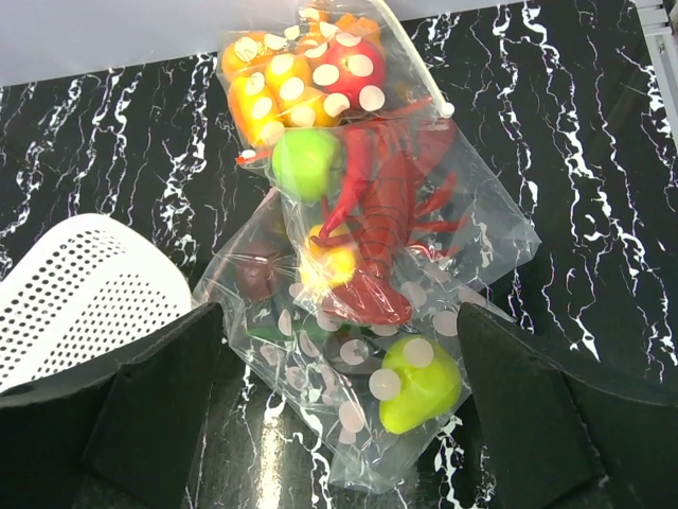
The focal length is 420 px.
Which of the red lobster or the green apple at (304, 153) sits with a smaller gap to the image's lower border?
A. the red lobster B. the green apple
=> A
Using the usual image convention with the origin at the top-left corner, which has a greater row index: the green apple or the red lobster?
A. the green apple B. the red lobster
=> B
